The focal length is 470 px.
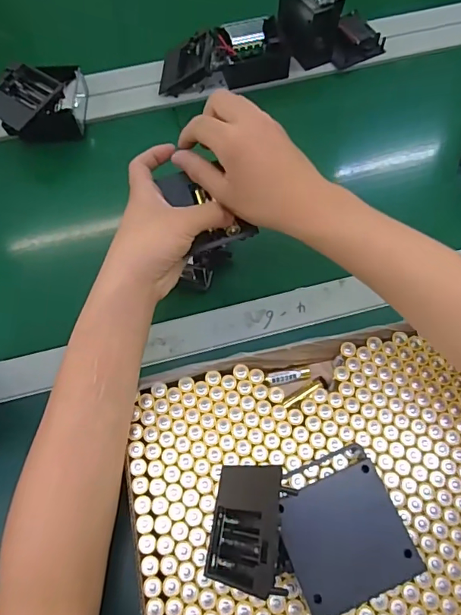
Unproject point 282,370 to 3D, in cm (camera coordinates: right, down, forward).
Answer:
(5.0, 6.1, 45.4)

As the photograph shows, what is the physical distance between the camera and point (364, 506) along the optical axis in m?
0.337

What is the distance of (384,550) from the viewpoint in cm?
32.5

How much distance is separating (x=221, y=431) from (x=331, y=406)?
0.097m

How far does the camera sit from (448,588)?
0.353 metres

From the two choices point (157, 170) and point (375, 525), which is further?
point (157, 170)

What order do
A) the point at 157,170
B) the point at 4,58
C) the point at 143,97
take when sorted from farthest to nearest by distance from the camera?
1. the point at 4,58
2. the point at 143,97
3. the point at 157,170

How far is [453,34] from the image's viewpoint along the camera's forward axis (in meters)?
0.676

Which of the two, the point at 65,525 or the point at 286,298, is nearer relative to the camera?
the point at 65,525

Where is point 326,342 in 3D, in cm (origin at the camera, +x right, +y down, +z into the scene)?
(8.7, 3.1, 42.9)

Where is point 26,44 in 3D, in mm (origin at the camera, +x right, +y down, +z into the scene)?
(-469, -605, 1065)

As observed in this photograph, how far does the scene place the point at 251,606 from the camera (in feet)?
1.156

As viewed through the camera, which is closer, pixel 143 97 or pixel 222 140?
pixel 222 140

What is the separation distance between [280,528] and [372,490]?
71 mm

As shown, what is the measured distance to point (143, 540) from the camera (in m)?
0.369

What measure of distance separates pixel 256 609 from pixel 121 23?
127.4 centimetres

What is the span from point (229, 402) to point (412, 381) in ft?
0.525

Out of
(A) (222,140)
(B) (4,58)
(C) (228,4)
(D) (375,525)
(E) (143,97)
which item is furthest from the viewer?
(C) (228,4)

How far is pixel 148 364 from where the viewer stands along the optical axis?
46.7cm

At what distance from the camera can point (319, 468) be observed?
1.267ft

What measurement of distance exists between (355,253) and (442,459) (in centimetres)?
18.3

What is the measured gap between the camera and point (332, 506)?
33.8cm

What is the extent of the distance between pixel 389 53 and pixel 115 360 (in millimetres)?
579
